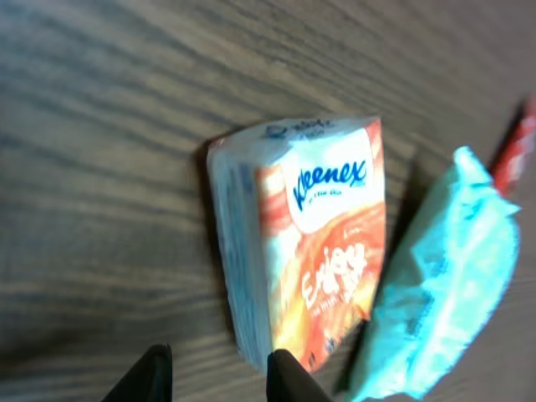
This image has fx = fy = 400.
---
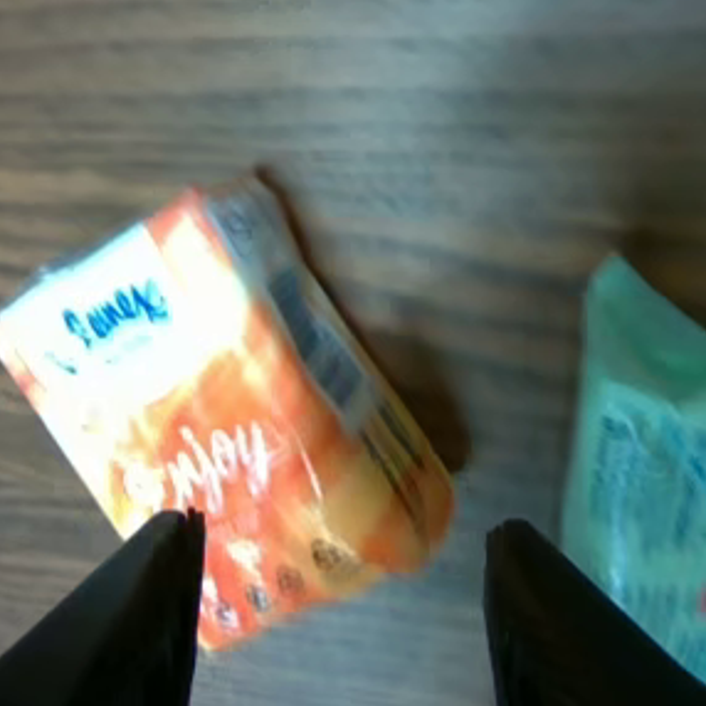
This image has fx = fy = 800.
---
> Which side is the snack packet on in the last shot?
left
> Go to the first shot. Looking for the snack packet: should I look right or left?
right
